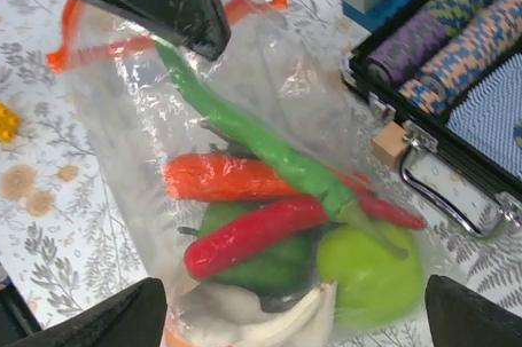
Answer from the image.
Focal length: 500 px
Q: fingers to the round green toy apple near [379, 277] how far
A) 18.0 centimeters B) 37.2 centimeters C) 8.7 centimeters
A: A) 18.0 centimeters
